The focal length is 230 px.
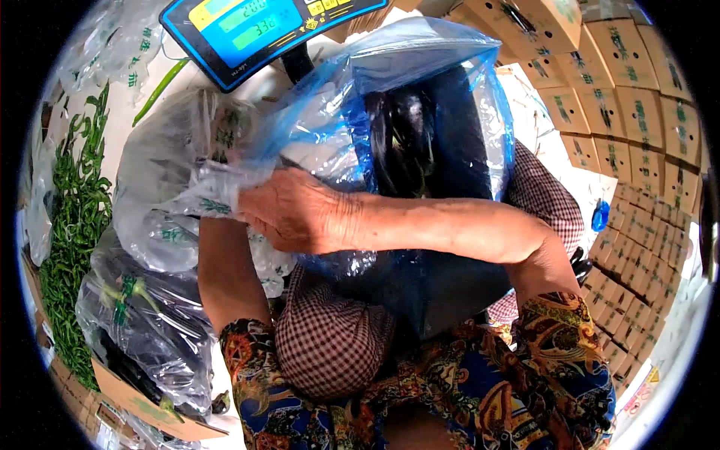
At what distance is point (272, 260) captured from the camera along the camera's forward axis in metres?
0.327

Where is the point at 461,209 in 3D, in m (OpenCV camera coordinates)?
(0.089, -0.016, 0.202)

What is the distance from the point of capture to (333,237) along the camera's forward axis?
0.637 feet

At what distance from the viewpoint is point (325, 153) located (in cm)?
24.1

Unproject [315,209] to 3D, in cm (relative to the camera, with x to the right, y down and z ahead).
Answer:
(-4.2, -1.5, 18.8)

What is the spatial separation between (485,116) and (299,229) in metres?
0.263

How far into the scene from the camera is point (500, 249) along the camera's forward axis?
19.6 cm

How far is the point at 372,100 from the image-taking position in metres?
0.302

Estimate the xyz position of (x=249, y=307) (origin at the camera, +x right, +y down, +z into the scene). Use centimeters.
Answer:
(-14.2, 9.6, 23.9)

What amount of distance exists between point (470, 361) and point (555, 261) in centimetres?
14.1

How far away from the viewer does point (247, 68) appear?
185mm

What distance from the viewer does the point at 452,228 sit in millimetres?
197

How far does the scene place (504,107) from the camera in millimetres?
268

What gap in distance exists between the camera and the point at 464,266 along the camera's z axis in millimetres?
287

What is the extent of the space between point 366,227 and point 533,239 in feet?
0.556

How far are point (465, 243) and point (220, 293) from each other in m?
0.275

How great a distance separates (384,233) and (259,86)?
19.07 inches
